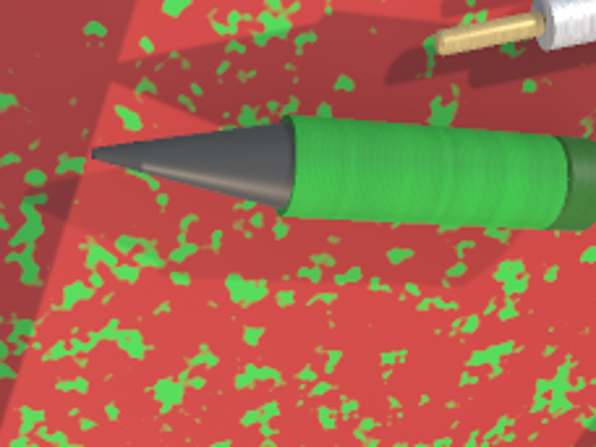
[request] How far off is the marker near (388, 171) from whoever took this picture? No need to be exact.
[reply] 0.16m
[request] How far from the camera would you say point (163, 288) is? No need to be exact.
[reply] 0.18m
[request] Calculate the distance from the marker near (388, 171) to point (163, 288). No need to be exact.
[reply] 0.05m
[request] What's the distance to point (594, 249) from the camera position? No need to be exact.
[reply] 0.19m
